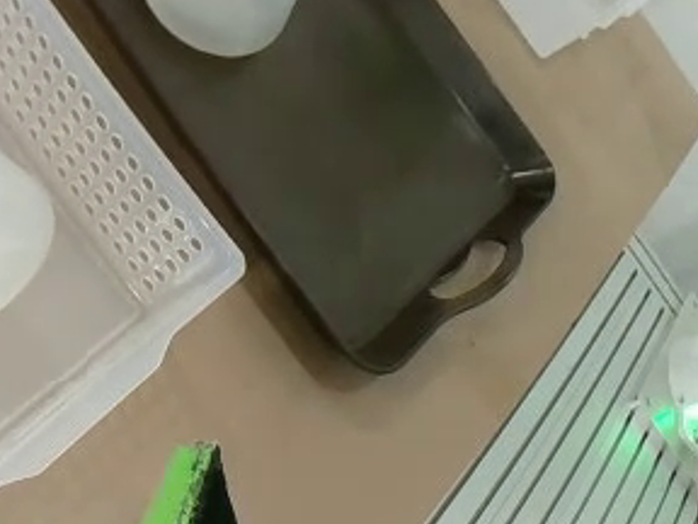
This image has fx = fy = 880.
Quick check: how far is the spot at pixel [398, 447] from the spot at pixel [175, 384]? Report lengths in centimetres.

14.4 centimetres

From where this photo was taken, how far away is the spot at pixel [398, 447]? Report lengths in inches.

20.0 inches

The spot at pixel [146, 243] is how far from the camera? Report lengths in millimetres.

414 millimetres

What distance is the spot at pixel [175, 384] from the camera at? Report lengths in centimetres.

43.8 centimetres

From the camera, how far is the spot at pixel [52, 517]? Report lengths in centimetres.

37.1 centimetres

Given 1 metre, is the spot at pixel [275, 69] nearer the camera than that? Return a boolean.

True

